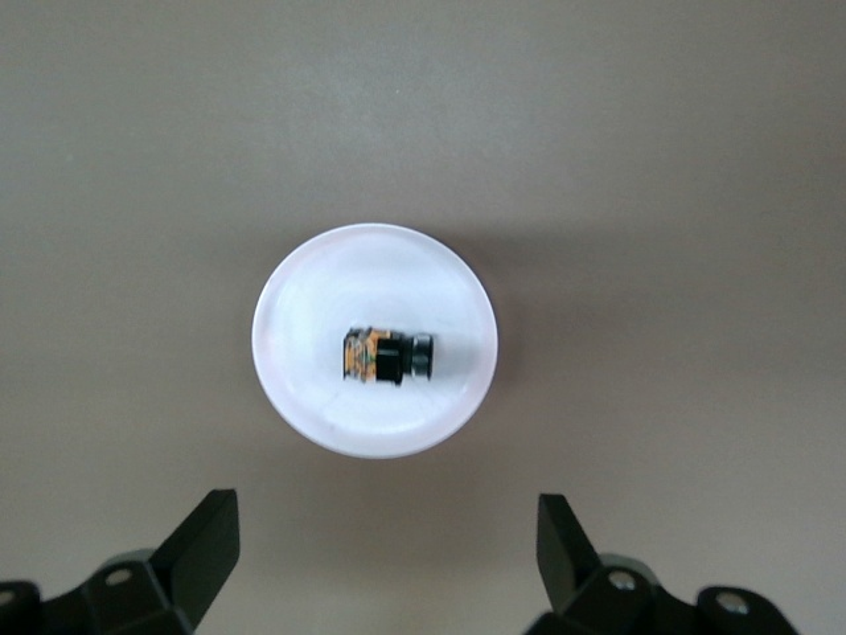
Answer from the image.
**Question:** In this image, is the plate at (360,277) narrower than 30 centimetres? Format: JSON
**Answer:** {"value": true}

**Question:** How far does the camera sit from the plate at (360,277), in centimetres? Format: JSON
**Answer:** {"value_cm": 38.8}

